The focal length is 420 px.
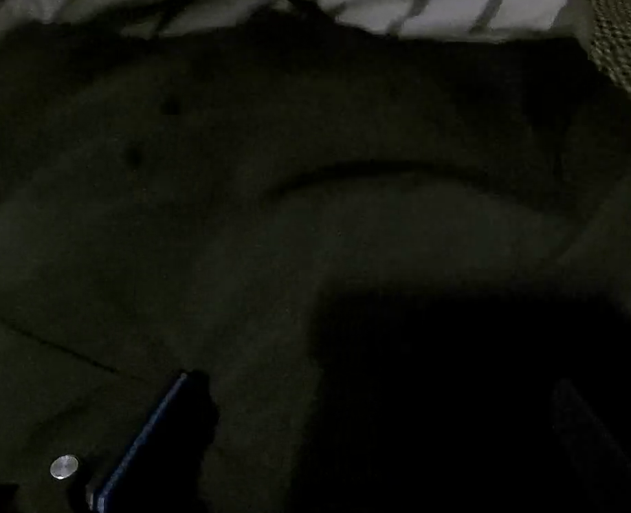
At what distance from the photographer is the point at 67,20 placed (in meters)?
0.277

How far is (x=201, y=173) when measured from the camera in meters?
0.182

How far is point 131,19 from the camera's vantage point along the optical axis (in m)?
0.267

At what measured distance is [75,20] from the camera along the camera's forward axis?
276 millimetres
